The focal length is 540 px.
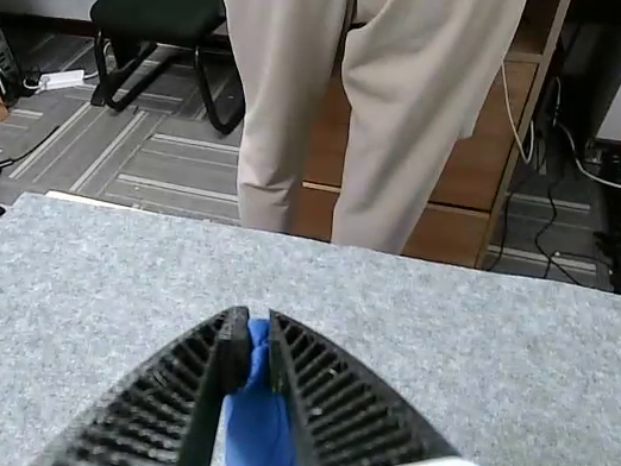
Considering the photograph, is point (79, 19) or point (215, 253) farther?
point (79, 19)

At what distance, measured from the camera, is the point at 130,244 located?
0.57 metres

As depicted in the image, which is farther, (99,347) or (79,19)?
(79,19)

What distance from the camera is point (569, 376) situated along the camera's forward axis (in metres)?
0.43

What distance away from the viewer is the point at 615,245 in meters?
1.32

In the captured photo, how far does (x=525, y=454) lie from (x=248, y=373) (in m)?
0.33

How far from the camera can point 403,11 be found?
2.067 ft

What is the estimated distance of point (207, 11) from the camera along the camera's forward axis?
1.51 metres

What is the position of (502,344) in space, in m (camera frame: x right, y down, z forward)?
(0.154, 0.090, 0.450)

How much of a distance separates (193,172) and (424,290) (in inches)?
49.76

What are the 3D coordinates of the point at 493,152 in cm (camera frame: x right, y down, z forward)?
(33.7, -14.9, 103.0)

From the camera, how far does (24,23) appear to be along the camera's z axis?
2.30 m

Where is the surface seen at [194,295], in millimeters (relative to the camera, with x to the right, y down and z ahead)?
(-112, 61, 518)

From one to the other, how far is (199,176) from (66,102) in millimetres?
782

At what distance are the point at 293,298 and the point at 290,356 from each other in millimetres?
392

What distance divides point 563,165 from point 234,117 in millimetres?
1018

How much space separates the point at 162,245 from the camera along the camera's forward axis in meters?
0.57

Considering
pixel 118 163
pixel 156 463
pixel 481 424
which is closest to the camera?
pixel 156 463

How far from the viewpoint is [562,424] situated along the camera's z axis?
40.1 centimetres

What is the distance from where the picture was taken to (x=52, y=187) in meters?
1.68

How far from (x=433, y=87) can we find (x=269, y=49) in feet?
0.72

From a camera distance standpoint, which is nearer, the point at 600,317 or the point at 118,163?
the point at 600,317

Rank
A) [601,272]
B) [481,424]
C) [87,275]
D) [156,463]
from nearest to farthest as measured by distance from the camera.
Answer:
[156,463] < [481,424] < [87,275] < [601,272]
